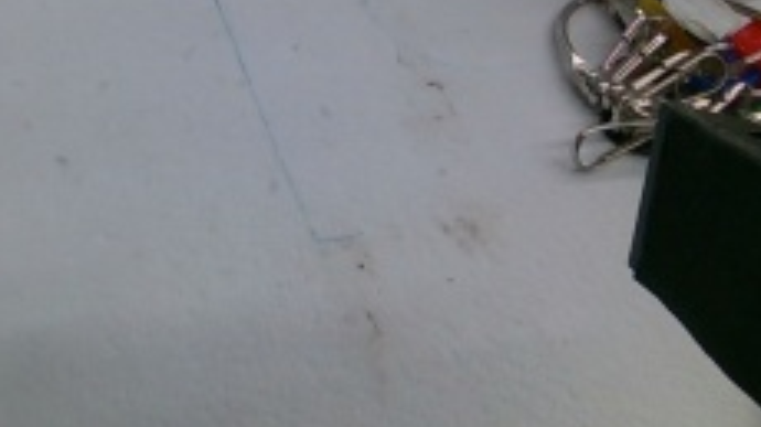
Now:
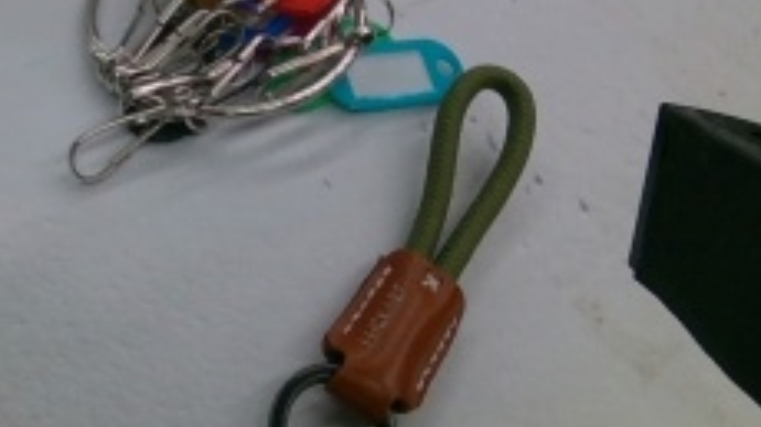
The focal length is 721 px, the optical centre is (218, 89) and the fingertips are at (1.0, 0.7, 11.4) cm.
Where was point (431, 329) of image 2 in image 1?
out of view
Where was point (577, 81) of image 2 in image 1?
out of view
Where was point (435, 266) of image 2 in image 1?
out of view
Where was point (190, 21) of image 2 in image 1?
[676, 57]
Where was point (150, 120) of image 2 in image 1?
[638, 132]
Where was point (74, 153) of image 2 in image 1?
[579, 144]
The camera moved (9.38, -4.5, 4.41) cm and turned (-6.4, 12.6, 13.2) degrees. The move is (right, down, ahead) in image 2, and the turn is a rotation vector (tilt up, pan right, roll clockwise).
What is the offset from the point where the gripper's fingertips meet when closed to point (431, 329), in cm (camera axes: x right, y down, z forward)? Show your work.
Same point in image 1: out of view, so can't triangulate
Estimated depth: about 16.3 cm
Right of the camera = (x - centre x) * depth / focal length = (431 - 218) * 16.3 / 721 = 4.8 cm
Down from the camera = (y - centre y) * depth / focal length = (329 - 89) * 16.3 / 721 = 5.4 cm
Offset = (right, down, depth) - fingertips = (4.8, 5.4, 16.3) - (1.0, 0.7, 11.4) = (3.8, 4.7, 4.9) cm
Is that point where the fingertips would close? no
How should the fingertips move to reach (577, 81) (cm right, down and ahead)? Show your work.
Same point in image 1: out of view, so can't triangulate
Estimated depth: about 23.6 cm
Right of the camera = (x - centre x) * depth / focal length = (577 - 218) * 23.6 / 721 = 11.8 cm
Down from the camera = (y - centre y) * depth / focal length = (81 - 89) * 23.6 / 721 = -0.3 cm
Offset = (right, down, depth) - fingertips = (11.8, -0.3, 23.6) - (1.0, 0.7, 11.4) = (10.8, -1.0, 12.2) cm
Is that point where the fingertips would close? no
